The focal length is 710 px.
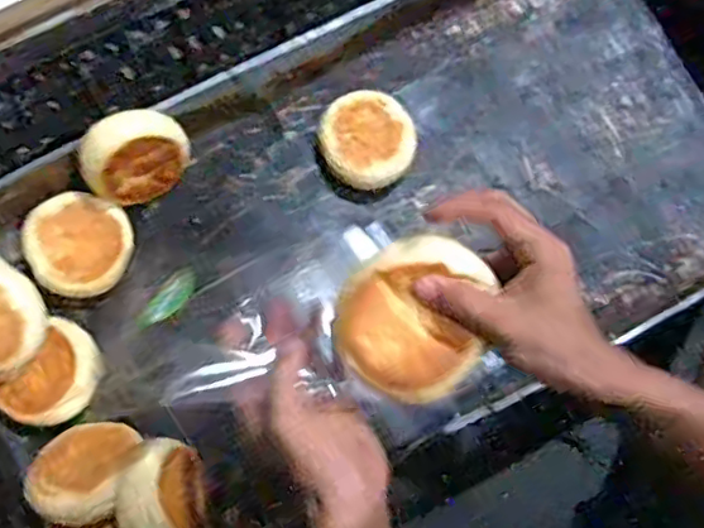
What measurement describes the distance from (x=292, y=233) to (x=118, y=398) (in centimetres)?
22.6

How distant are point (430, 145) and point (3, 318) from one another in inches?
17.06

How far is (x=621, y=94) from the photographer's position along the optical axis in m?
0.760

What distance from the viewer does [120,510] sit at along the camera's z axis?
548 millimetres

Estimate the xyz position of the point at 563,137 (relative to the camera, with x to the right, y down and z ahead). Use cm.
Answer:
(21.6, -12.9, 74.5)

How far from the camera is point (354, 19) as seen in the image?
2.367 feet

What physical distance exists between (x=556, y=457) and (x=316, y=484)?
6.42 inches

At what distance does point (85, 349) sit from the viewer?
642 mm

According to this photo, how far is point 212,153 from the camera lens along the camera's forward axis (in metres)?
0.717

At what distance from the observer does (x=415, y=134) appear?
0.700 meters

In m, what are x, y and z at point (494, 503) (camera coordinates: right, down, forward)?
(0.090, 0.152, 0.450)

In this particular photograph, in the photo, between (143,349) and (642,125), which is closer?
(143,349)

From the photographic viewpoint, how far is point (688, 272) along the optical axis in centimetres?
69.7

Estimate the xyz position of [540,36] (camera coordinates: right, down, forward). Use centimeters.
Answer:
(20.0, -24.2, 77.8)

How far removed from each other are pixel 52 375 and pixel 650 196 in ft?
1.967

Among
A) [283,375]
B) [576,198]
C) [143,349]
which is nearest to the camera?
[283,375]

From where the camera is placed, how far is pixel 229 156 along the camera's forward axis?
0.717 m

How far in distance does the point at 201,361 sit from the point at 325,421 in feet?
0.986

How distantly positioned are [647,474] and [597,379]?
0.079m

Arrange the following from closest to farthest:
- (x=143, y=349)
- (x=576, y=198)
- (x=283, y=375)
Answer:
(x=283, y=375) < (x=143, y=349) < (x=576, y=198)

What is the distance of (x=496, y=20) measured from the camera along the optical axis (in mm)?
775

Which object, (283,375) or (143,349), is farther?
(143,349)

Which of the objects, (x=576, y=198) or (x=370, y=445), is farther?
(x=576, y=198)
